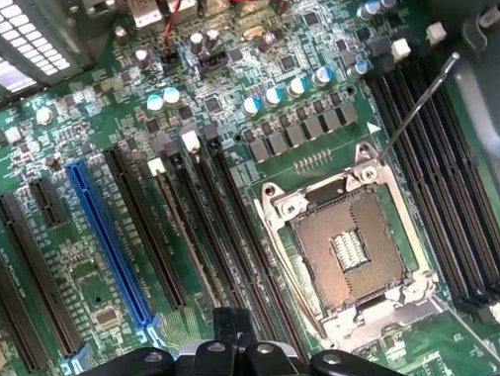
**Question:** need width of the empty processor socket
(Unit: centimetres)
**Answer:** 4.8 cm

**Question:** distance from camera to the empty processor socket (centimetres)?
**Answer:** 21.3 cm

